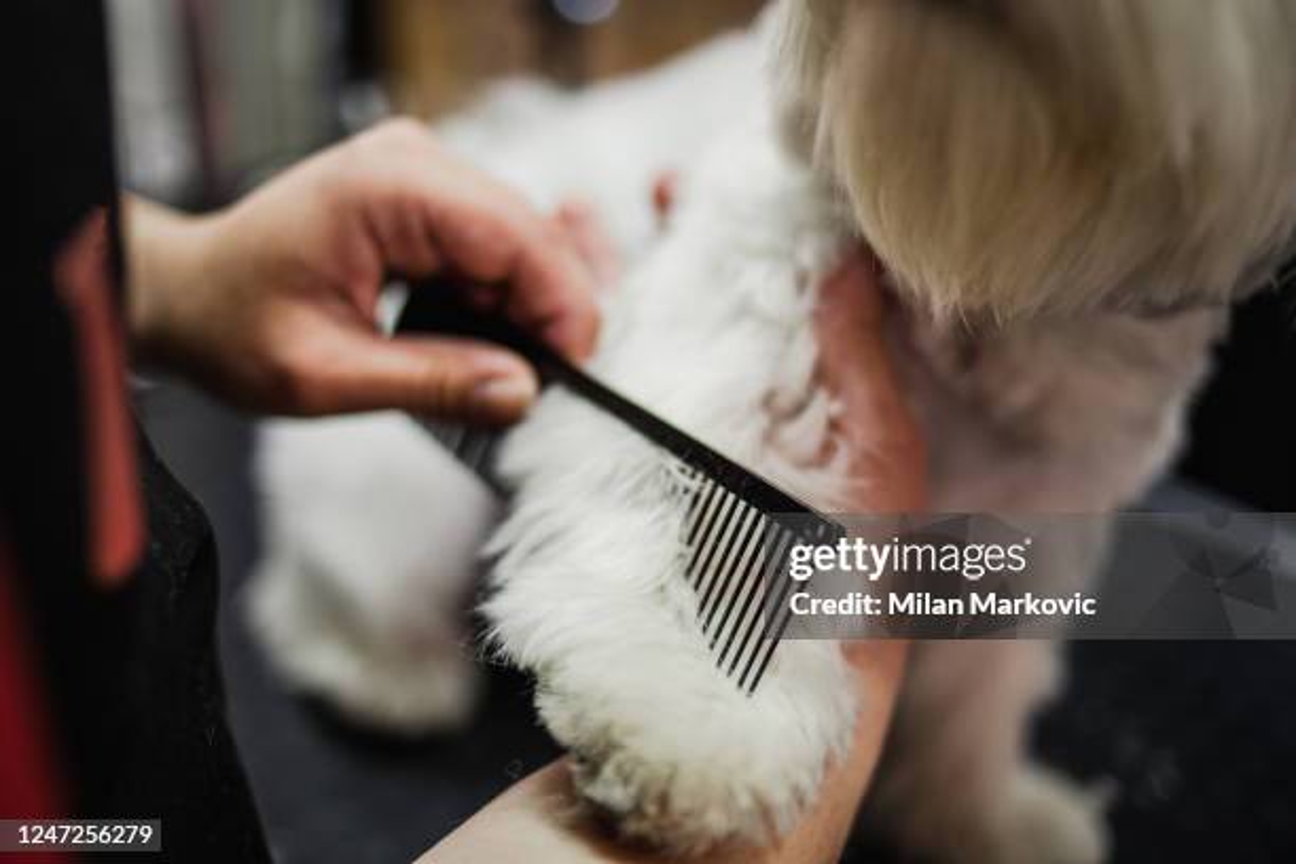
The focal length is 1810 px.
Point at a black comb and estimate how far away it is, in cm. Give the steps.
Location: (706, 477)
Edges: (418, 282), (786, 600)
Apparent span = √((786 - 418)² + (600 - 282)²) = 486 px
Real span ≈ 16.0 cm
Distance = focal length × real span / apparent span = 1810 × 16.0 / 486 = 59.6 cm
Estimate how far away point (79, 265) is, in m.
0.449
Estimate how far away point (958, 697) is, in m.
0.856
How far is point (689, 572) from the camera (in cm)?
60.0
